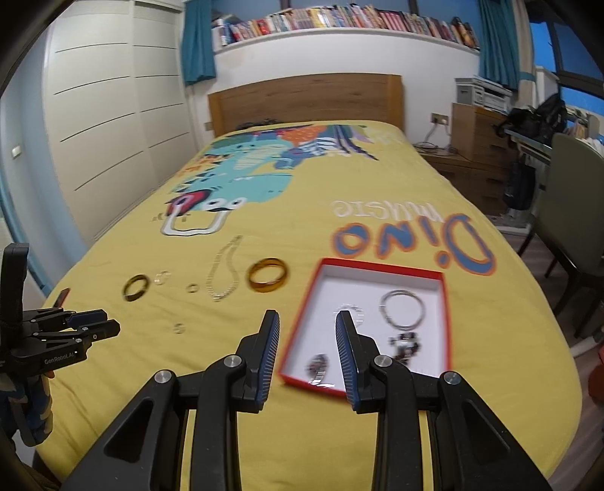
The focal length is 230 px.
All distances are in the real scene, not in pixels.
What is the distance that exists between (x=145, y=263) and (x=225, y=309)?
31.4cm

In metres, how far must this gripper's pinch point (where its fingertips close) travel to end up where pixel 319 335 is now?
0.198

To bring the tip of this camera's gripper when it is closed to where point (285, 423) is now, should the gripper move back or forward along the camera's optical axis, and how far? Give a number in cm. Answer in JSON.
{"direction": "forward", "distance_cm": 8.6}

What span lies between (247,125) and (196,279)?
1.636 meters

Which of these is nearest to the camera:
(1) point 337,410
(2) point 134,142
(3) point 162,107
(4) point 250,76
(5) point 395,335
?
(1) point 337,410

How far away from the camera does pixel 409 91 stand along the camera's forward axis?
134.2cm

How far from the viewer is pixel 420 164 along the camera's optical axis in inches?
36.04

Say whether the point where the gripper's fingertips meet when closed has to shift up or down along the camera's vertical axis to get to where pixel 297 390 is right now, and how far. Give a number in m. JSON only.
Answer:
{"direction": "down", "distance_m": 0.123}

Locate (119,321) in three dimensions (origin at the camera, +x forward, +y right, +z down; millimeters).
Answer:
(354, -389, 132)

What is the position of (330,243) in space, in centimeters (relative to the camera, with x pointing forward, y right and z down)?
(46.4, 4.6, -2.8)

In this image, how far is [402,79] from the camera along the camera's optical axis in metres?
1.293

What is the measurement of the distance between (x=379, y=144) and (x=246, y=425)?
131.8 cm

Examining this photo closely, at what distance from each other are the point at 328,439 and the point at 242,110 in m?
2.044

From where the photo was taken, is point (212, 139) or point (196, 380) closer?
point (196, 380)

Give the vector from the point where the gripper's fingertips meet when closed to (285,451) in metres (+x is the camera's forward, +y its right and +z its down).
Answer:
(0.058, -0.025, 0.173)

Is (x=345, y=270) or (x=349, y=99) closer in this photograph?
(x=345, y=270)

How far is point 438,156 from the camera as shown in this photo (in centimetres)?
133.9

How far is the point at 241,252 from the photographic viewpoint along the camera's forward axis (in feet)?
1.546

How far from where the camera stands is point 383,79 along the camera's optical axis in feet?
4.230

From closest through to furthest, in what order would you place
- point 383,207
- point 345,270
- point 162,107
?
point 345,270
point 383,207
point 162,107

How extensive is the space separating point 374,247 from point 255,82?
5.812ft

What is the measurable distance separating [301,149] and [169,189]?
0.709 meters

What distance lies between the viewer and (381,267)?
0.356m

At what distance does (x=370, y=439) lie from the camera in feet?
0.618

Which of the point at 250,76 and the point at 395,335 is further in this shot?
the point at 250,76

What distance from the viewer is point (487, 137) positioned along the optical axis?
3.598ft

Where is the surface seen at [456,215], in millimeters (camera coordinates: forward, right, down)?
(519, 394, -113)
